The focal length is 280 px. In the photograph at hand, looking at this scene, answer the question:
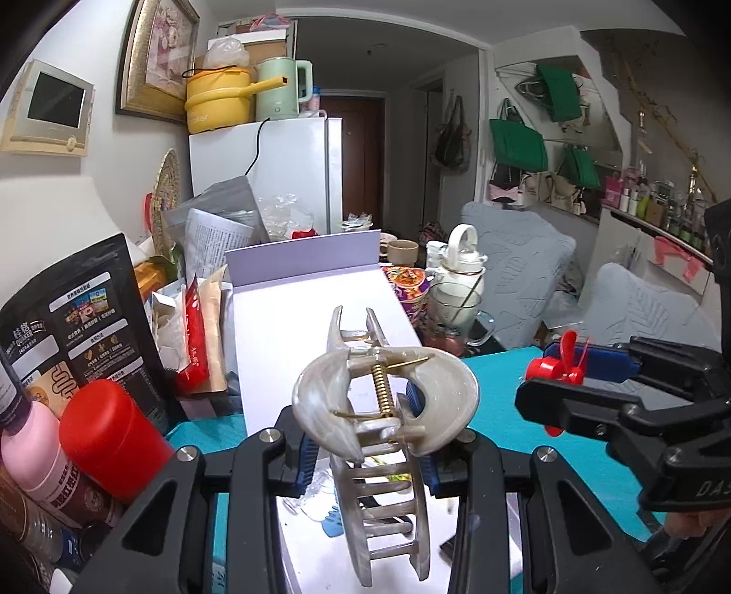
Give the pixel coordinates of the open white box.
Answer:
[315, 553]

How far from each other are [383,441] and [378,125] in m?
4.000

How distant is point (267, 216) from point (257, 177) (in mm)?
309

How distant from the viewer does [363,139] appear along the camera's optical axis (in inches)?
128.52

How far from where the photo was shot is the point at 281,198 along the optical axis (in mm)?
584

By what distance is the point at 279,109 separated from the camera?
2.323ft

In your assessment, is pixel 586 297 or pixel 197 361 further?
pixel 586 297

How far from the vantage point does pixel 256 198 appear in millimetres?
812

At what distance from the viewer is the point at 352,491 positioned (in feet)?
0.267

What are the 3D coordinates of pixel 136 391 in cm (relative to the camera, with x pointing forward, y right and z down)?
(23.5, -26.2, 9.5)

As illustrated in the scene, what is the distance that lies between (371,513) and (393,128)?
12.787 feet

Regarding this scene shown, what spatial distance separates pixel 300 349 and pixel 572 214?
2417 mm

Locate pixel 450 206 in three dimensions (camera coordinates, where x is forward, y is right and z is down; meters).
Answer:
(2.179, 0.733, -0.865)

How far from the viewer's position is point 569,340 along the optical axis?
0.098m

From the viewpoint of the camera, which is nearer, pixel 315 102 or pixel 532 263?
pixel 532 263

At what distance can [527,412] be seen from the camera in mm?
93

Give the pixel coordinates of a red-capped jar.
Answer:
(110, 434)

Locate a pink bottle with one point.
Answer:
(32, 453)

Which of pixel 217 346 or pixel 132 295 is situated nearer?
pixel 132 295

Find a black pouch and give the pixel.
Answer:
(78, 320)

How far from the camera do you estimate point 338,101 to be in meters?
2.930
